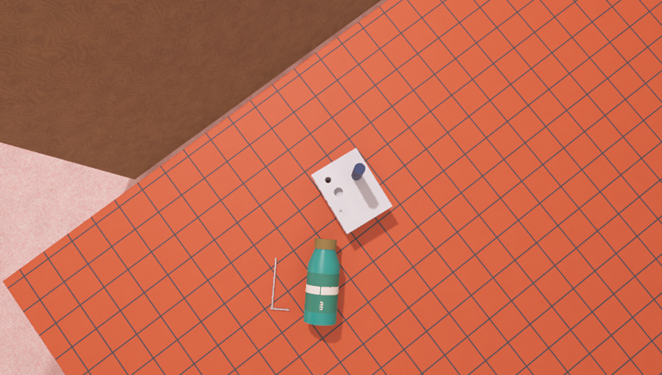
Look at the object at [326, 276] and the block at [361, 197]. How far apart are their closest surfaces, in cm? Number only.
1.5
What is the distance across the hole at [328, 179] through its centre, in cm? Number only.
0.9
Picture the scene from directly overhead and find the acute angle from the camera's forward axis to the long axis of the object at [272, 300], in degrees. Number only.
1
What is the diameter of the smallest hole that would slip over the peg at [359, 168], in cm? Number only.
1.4
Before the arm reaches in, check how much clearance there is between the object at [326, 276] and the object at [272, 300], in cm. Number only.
2.5
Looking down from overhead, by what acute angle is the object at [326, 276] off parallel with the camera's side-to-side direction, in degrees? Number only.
86
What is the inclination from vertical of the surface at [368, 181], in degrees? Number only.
90
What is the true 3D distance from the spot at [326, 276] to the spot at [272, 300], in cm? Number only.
9.2
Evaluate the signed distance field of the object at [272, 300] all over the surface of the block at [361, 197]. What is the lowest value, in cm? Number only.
9.9
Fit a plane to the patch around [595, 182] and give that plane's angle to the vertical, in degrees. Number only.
90
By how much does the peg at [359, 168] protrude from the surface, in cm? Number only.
6.0
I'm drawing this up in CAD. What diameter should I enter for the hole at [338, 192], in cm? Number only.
1.2
